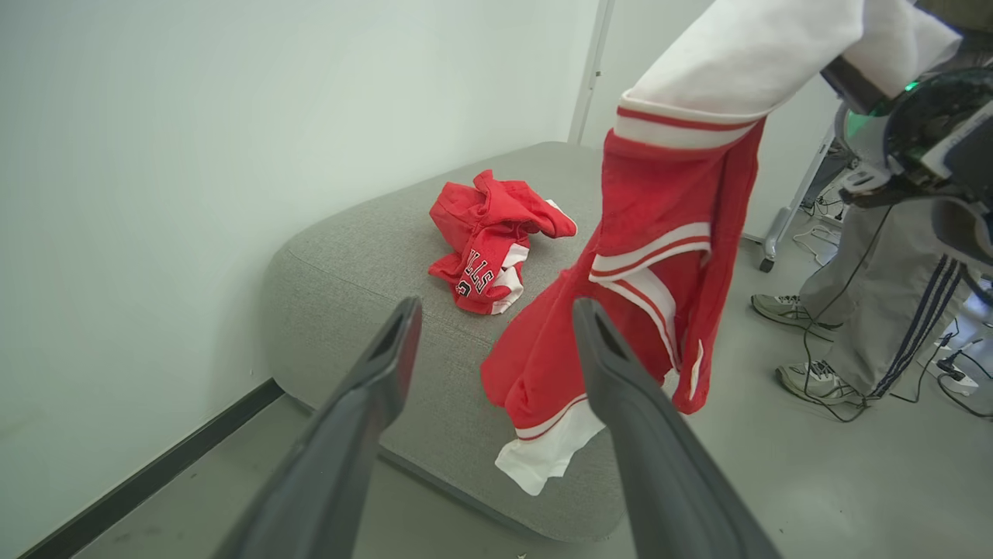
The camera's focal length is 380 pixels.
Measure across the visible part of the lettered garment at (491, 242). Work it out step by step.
Real span ≈ 13.4 cm
Opposite edges: (439, 195), (521, 269)
Span in the image = √((521 - 439)² + (269 - 195)²) = 110 px
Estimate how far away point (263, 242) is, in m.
0.530
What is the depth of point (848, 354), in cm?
83.9
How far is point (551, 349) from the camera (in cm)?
24.8
